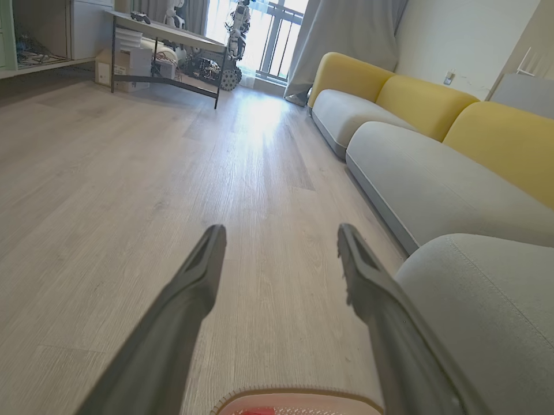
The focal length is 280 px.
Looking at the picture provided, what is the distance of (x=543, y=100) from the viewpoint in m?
1.42

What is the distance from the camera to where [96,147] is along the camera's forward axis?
1.18m

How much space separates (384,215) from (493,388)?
88.0 centimetres

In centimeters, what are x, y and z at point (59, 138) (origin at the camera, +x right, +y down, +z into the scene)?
(-90.1, -28.6, 116.9)

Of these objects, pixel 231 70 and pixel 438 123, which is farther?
pixel 231 70

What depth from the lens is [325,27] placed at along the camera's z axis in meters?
2.96

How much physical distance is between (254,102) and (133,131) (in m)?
1.55

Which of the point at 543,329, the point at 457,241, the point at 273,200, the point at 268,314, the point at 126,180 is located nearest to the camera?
the point at 543,329

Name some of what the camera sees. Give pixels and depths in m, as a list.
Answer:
- dark-legged table (164,31): 1.764 m

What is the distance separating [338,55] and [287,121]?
882 millimetres

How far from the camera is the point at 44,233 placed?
73.5 centimetres

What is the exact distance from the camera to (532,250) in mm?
560

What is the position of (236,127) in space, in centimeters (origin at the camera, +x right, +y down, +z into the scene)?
(-27.7, -55.4, 192.9)

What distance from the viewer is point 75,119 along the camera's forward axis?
136.1 centimetres

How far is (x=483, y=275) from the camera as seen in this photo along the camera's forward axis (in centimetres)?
49.7

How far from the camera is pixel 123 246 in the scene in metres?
0.77

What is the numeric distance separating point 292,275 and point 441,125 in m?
1.55

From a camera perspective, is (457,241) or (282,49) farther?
(282,49)
